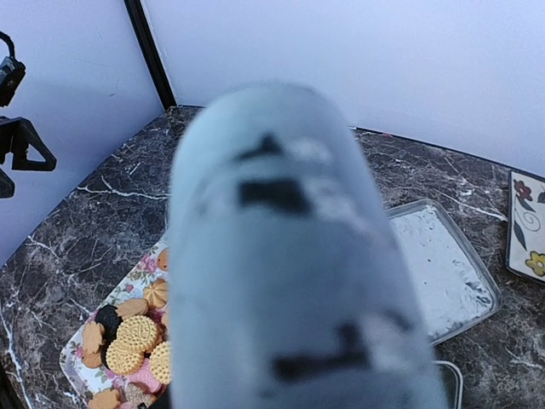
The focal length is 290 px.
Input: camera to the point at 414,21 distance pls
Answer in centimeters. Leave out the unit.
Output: 35.6
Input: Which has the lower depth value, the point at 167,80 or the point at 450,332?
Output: point at 450,332
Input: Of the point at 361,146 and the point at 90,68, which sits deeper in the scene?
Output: point at 90,68
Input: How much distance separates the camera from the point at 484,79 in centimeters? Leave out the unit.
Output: 34.9
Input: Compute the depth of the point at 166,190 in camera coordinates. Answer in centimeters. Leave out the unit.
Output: 50.0
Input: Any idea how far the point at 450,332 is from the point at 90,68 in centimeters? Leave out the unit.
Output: 83.3
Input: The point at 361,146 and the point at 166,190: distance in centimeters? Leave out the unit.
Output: 35.4
